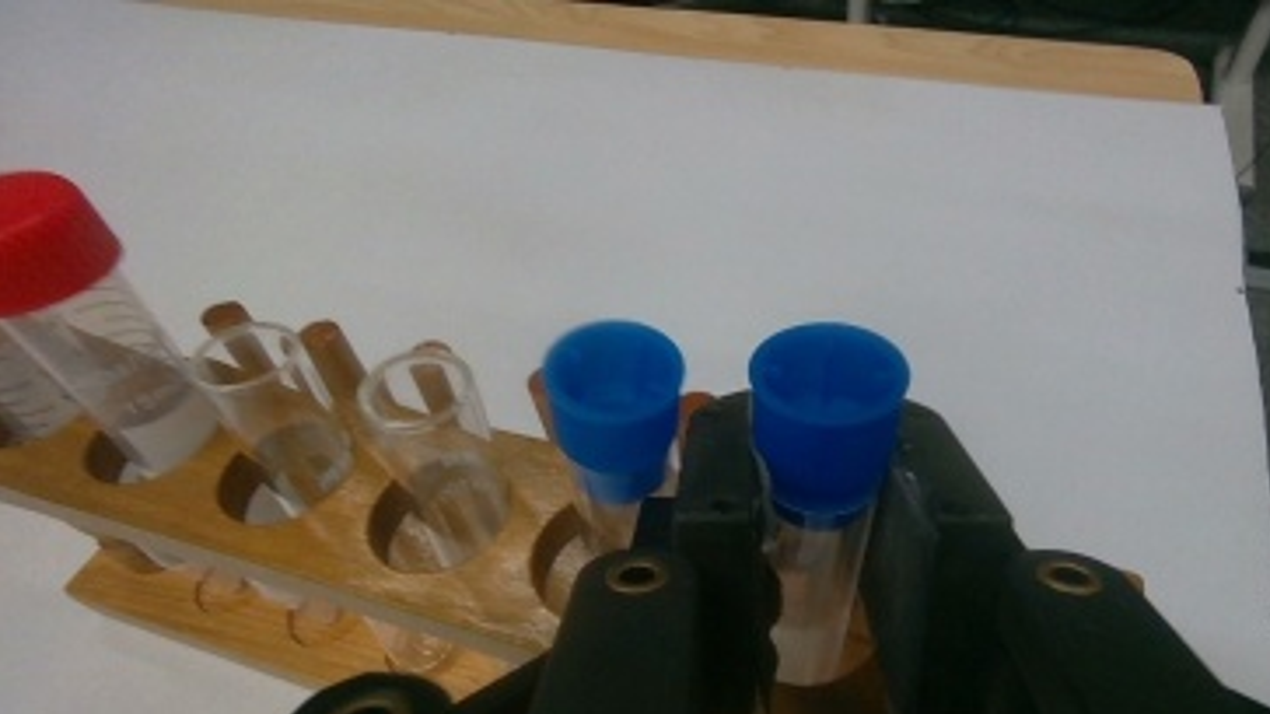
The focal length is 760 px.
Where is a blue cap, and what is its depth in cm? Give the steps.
Position in the image: (614, 365)
Endpoints: (614, 323), (614, 502)
Apparent size = 502 - 323 = 179 px
Real size ≈ 1.9 cm
Distance from the camera = focal length · real size / apparent size = 760 · 1.9 / 179 = 8.1 cm
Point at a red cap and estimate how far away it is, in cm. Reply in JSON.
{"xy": [57, 250], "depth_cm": 10.1}
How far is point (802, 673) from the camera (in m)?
0.088
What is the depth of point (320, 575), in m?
0.115
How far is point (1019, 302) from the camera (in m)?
0.264
